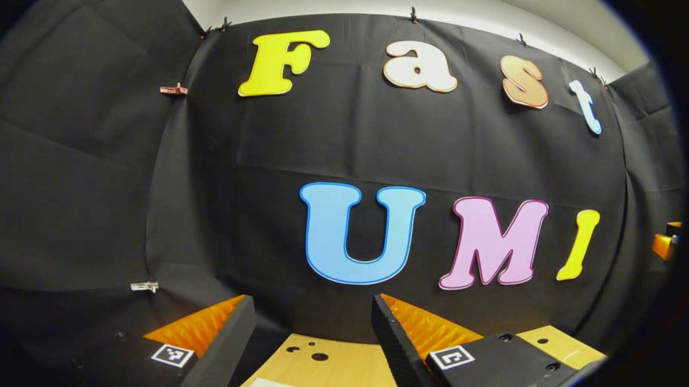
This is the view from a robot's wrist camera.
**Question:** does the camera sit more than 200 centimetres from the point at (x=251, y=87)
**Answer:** no

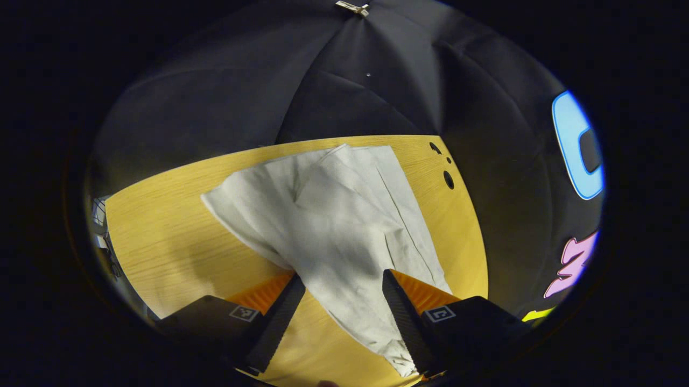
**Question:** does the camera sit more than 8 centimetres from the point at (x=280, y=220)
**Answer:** yes

